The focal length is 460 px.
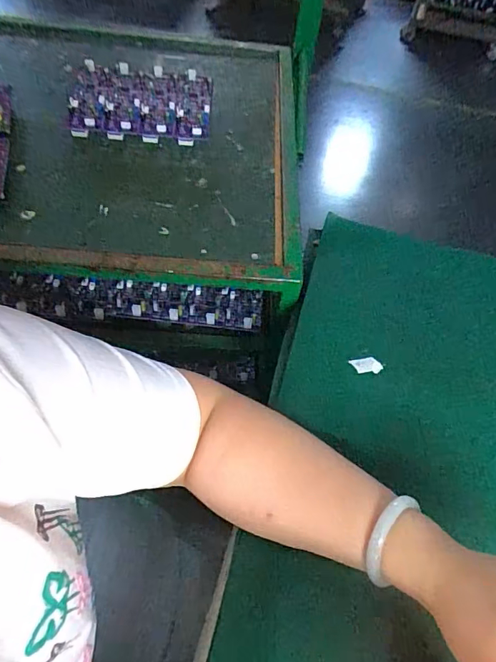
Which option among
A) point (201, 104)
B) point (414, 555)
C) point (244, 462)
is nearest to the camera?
point (414, 555)

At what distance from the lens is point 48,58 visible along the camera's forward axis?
2.384 feet

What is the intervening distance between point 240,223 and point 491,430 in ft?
1.15

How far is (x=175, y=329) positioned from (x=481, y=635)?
459 millimetres

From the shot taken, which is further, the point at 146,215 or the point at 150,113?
the point at 150,113

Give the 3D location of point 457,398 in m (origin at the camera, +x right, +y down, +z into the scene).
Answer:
(0.207, 0.067, 0.448)

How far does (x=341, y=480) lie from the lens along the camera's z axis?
12.65 inches

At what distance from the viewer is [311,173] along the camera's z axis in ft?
7.03

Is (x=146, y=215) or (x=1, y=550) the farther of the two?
(x=146, y=215)

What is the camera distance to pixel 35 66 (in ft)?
2.34

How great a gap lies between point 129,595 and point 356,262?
0.44 metres

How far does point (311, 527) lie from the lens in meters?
0.32

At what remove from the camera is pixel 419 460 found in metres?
0.43

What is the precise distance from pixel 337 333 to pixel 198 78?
0.43m

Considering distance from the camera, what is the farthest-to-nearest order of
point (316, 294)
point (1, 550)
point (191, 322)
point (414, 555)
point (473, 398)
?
point (191, 322) → point (316, 294) → point (473, 398) → point (414, 555) → point (1, 550)

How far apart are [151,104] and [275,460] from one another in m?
0.54

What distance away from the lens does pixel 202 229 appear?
54.2cm

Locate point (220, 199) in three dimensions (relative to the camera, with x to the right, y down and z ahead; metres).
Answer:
(-0.035, -0.165, 0.572)

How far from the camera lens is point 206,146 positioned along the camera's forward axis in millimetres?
637

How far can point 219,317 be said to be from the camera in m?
0.59

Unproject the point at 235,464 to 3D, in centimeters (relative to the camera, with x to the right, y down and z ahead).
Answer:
(-0.9, 9.9, 33.8)

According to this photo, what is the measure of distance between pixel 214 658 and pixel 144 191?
1.645 ft

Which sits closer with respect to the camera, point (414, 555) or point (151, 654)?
point (414, 555)
